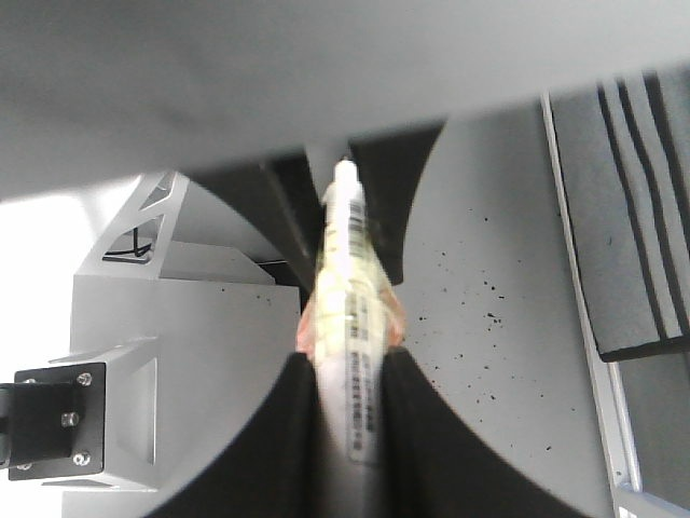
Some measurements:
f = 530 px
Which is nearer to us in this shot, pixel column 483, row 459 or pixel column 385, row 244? pixel column 483, row 459
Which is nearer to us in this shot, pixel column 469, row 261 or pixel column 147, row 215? pixel column 147, row 215
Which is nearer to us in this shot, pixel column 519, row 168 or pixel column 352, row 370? pixel column 352, row 370
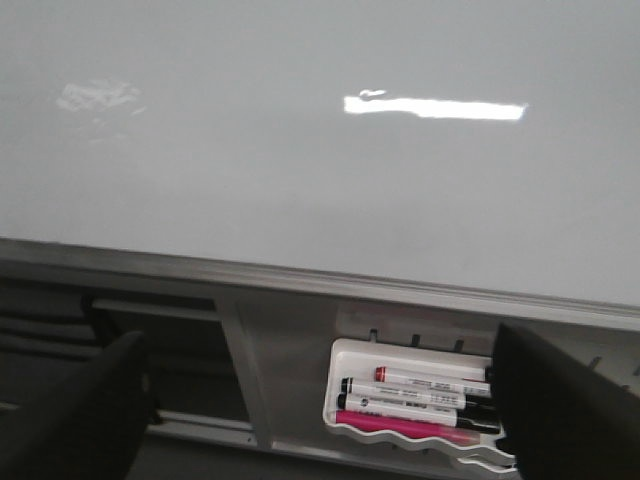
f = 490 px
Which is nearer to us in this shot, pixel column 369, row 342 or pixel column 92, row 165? pixel column 92, row 165
